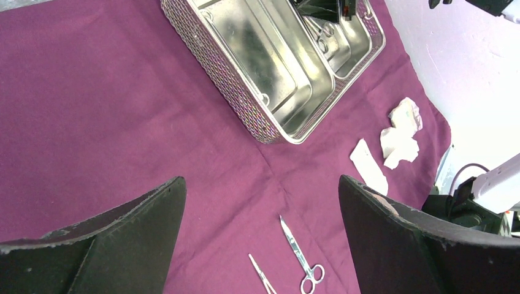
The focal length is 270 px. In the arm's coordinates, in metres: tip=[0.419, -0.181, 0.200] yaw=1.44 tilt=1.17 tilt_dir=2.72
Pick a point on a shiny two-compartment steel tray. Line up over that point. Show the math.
Shiny two-compartment steel tray: pixel (284, 60)
Going straight down, the gripper lands at: (171, 192)
Offset right in the picture ≈ 0.162 m
Offset up in the picture ≈ 0.209 m
Picture right, in the arm's axes = (cos(yaw), sin(yaw)) = (cos(1.44), sin(1.44)) = (0.130, 0.991)
Picture up, in the arm's axes = (-sin(yaw), cos(yaw)) = (-0.991, 0.130)
Move = offset right × picture right + offset up × picture up = 0.162 × (0.130, 0.991) + 0.209 × (-0.991, 0.130) = (-0.186, 0.188) m
New position = tip + move = (0.419, -0.181) + (-0.186, 0.188) = (0.233, 0.007) m
Length of the move = √((-0.186)² + 0.188²) = 0.264 m
Already lined up (within 0.02 m)? 0.264 ≥ 0.02, so no
